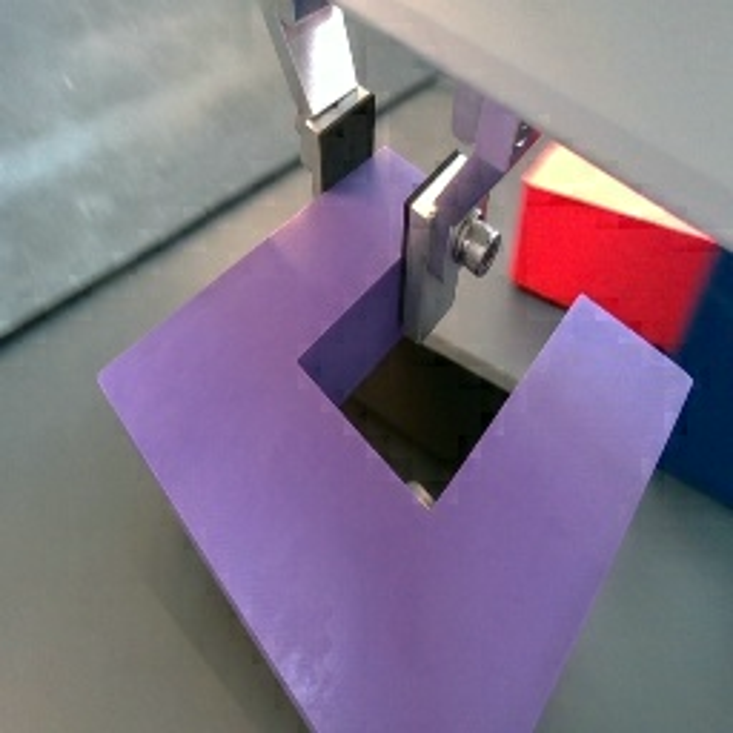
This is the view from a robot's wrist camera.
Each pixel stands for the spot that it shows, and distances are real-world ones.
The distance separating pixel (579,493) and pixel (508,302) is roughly 19 centimetres.
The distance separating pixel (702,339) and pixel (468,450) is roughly 9 centimetres.
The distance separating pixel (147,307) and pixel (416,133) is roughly 30 centimetres.
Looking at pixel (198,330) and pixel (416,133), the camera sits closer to pixel (198,330).
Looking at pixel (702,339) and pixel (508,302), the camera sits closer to pixel (702,339).
